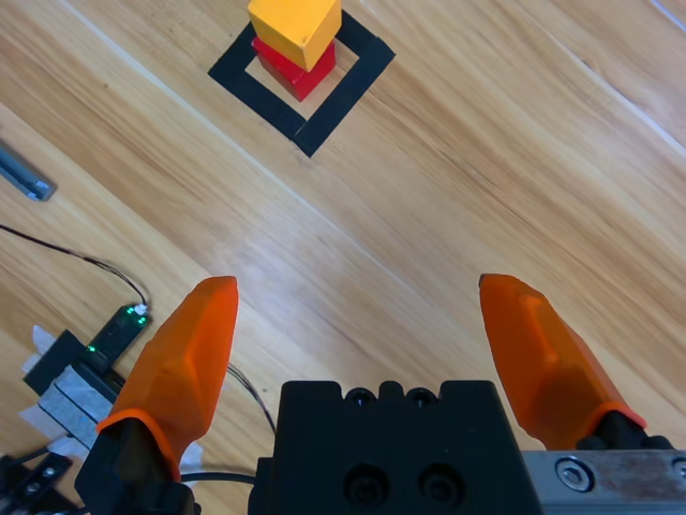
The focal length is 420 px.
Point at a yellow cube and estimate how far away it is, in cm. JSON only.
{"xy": [298, 27], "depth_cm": 24.0}
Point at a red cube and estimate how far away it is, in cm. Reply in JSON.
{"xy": [298, 81], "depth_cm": 28.4}
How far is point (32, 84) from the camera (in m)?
0.320
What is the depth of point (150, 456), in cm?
8.5
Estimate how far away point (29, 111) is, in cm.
32.1
